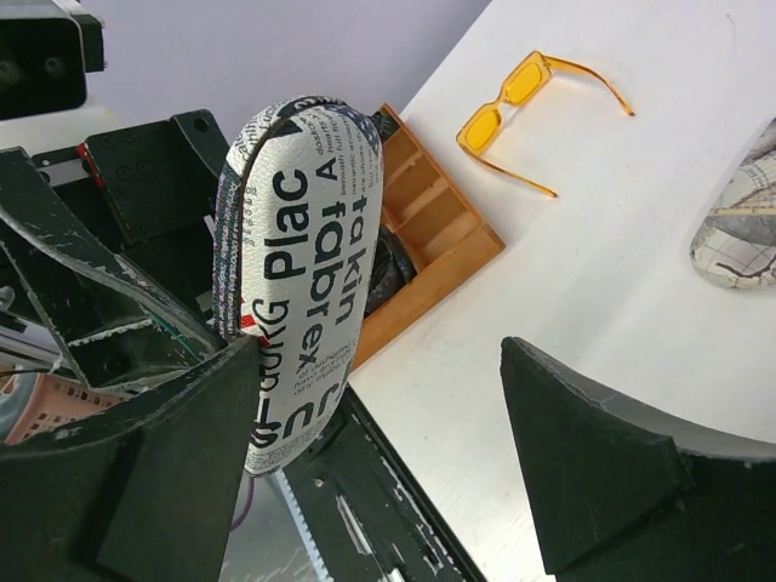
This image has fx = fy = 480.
Can you estimate how wide the map-printed oval case located at column 300, row 188 actually is, in cm?
Roughly 5.2 centimetres.
For this image, determine the depth of the map-printed oval case located at column 300, row 188. Answer in cm.
Roughly 12.6 centimetres.
